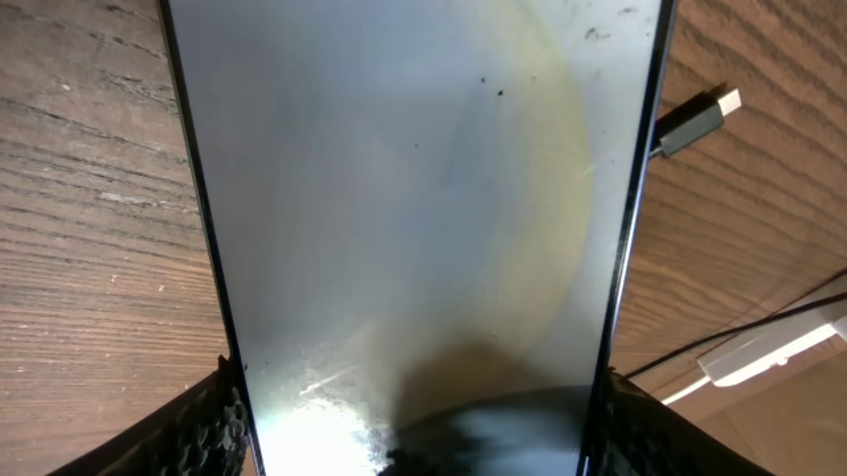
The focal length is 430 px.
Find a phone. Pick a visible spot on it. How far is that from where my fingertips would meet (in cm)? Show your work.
Where the fingertips would meet: at (420, 390), depth ≈ 9.5 cm
Phone: at (418, 130), depth ≈ 6.6 cm
Ahead = object depth - fingertip depth = 6.6 - 9.5 = -2.9 cm
Right of the fingertips ≈ 0.0 cm
Down from the fingertips ≈ -5.0 cm
Distance = sqrt(ahead^2 + right^2 + down^2) = sqrt((-2.9)^2 + 0.0^2 + (-5.0)^2) = 5.8 cm
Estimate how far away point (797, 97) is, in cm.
15.1
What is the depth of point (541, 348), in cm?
8.2
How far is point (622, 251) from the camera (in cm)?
7.5
